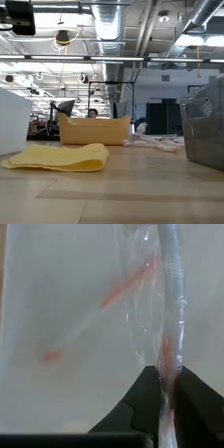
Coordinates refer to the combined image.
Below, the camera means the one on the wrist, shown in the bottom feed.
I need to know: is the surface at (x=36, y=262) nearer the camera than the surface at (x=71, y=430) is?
yep

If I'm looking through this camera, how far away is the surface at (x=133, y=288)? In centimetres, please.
Maybe 18.5 cm.

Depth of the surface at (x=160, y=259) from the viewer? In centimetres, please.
17.2 cm from the camera.

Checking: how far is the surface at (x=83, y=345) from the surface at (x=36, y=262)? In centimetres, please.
Close to 6.8 cm.

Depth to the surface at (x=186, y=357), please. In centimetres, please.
It's 21.4 cm away.

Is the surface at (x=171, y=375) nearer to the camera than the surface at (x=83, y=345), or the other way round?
That would be the surface at (x=171, y=375).

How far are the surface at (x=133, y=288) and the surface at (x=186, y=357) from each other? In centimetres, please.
Roughly 7.5 cm in a straight line.

